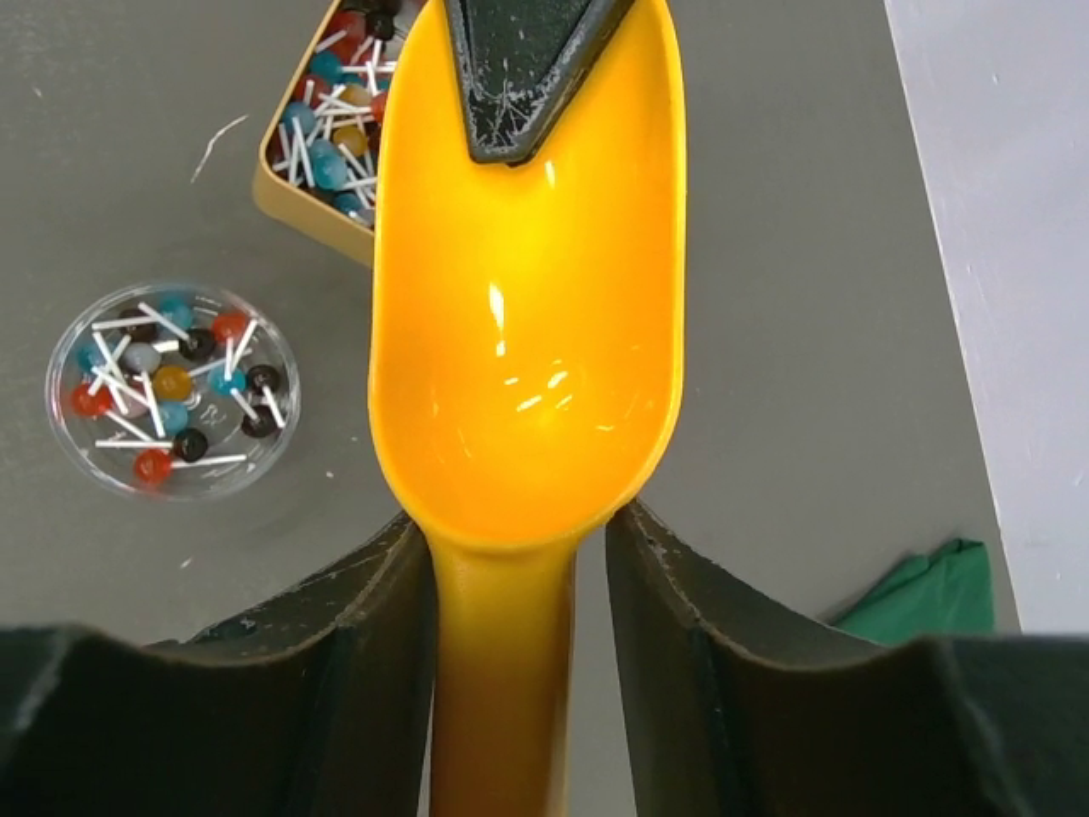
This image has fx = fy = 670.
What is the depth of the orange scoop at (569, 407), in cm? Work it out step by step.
True size ≈ 5.7 cm
Opposite edges: (369, 406), (679, 409)
Size in the image = √((679 − 369)² + (409 − 406)²) = 310 px
Depth = focal length × true size ÷ size in the image = 670 × 5.7 ÷ 310 = 12.3 cm
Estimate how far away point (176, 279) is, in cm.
29.1
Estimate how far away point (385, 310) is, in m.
0.129
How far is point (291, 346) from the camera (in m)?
0.314
